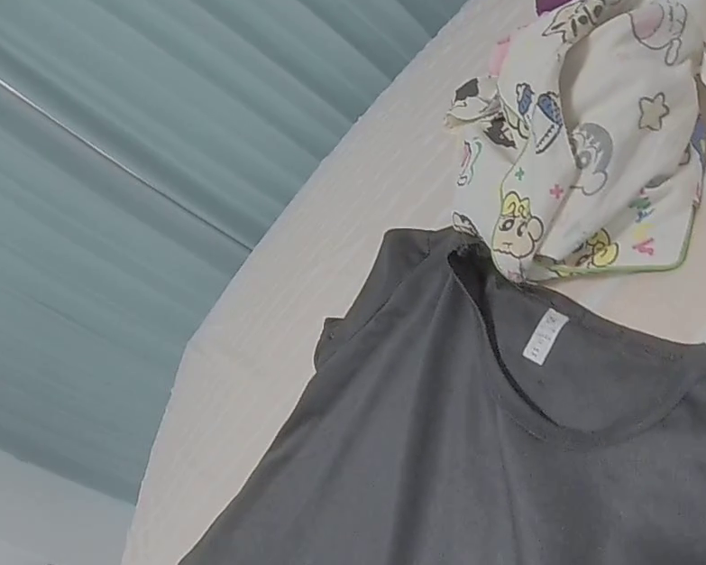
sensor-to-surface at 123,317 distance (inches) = 75
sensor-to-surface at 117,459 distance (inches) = 88
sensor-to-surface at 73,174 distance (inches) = 65
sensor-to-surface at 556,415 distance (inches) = 8
